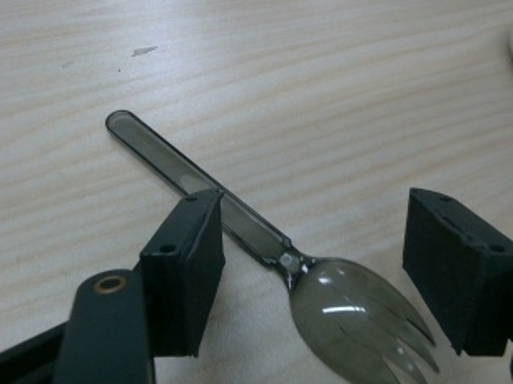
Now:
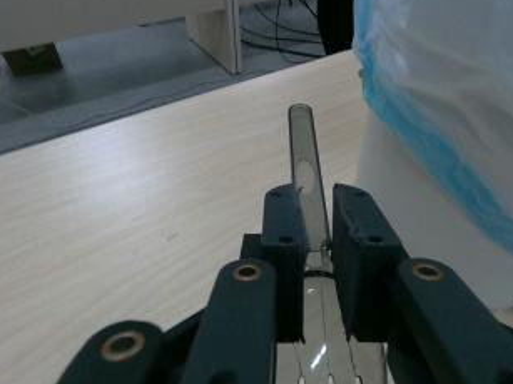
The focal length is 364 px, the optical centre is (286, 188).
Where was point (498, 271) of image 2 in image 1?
out of view
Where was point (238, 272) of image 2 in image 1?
on the gripper
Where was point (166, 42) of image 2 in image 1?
out of view
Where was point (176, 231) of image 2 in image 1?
[154, 43]
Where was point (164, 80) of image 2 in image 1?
out of view
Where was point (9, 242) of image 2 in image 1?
out of view
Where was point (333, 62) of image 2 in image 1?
out of view
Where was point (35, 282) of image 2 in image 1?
out of view
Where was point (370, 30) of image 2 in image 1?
out of view
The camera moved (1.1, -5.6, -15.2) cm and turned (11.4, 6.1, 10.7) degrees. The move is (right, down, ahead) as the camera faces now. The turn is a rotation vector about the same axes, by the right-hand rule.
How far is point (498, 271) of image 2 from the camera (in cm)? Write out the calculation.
Match in image 1: out of view, so can't triangulate
Estimated depth ≈ 23.5 cm
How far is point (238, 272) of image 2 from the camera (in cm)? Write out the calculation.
Match in image 1: it moves with the camera, so can't triangulate
Estimated depth ≈ 7.0 cm
